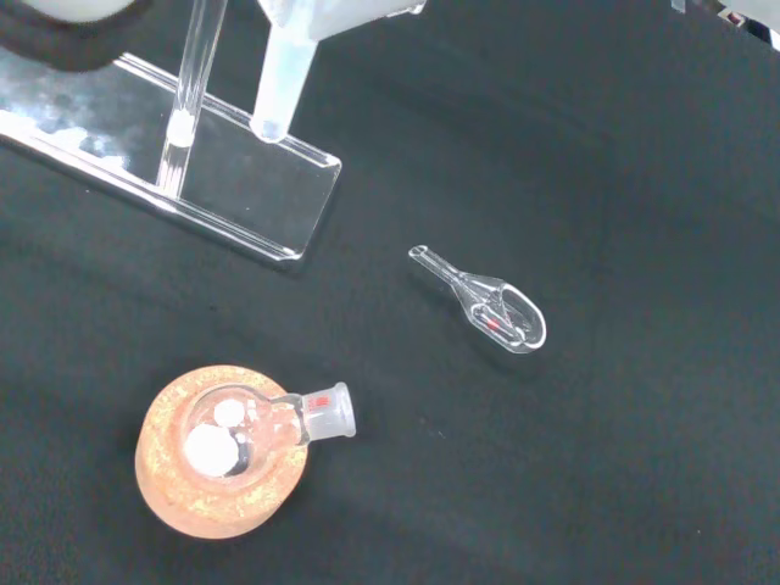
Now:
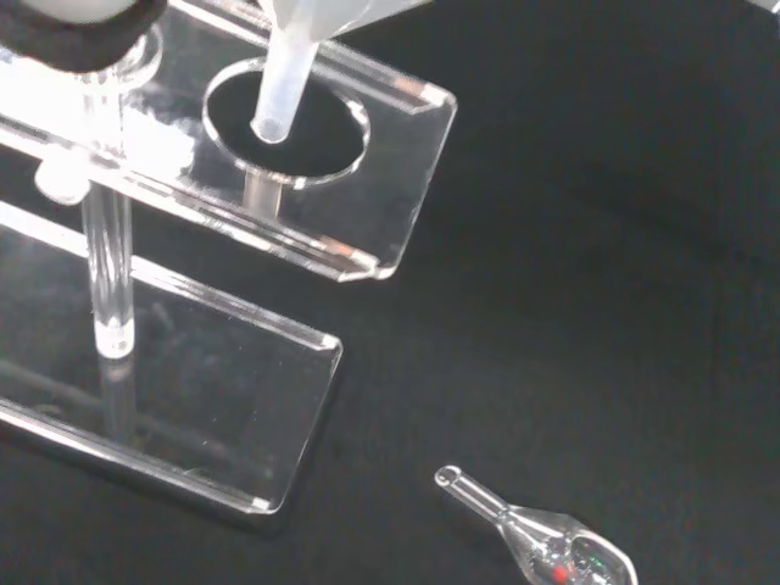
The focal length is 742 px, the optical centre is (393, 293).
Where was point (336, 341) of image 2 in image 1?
[337, 160]
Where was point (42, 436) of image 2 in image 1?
[130, 191]
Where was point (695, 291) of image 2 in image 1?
[595, 166]
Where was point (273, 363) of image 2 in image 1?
[290, 169]
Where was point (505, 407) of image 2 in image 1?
[456, 220]
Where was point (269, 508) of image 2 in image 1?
[295, 254]
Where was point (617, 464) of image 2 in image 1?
[534, 265]
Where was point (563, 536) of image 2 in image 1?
[496, 290]
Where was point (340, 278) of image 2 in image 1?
[385, 13]
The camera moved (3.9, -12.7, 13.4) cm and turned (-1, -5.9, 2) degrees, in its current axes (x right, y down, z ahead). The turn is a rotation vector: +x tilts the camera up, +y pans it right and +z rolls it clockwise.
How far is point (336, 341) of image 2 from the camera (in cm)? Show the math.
Match in image 1: (337, 160)
Lens distortion: small
Corrected for the turn = (337, 160) rotated by (1, 5.9, -2) degrees = (409, 148)
Disparity in y = 148 - 341 = -193 px
Pixels from centre = 148 - 293 = -145 px
Depth = (focal length × move down - pixels from centre × move ahead) / disparity = (742 × (-12.7) - (-145) × 13.4) / (-193) = (-9423.4 - (-1943)) / (-193) = -7480.4 / (-193) = 38.8 cm
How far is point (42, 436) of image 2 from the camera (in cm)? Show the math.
Match in image 1: (130, 191)
Lens distortion: small
Corrected for the turn = (130, 191) rotated by (1, 5.9, -2) degrees = (209, 189)
Disparity in y = 189 - 436 = -247 px
Pixels from centre = 189 - 293 = -104 px
Depth = (focal length × move down - pixels from centre × move ahead) / disparity = (742 × (-12.7) - (-104) × 13.4) / (-247) = (-9423.4 - (-1393.6)) / (-247) = -8029.8 / (-247) = 32.5 cm
